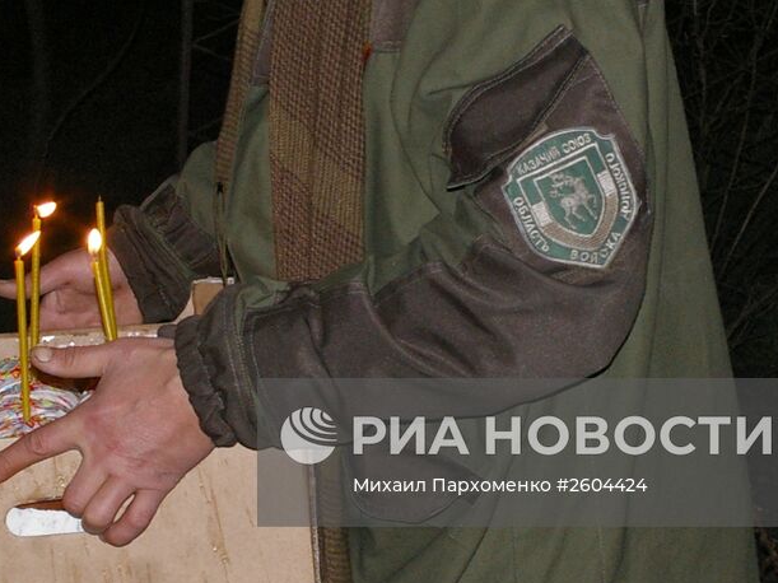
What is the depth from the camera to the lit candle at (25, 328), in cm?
221.5
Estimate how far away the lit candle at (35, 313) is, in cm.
233.6
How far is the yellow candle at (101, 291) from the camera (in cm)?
233.2
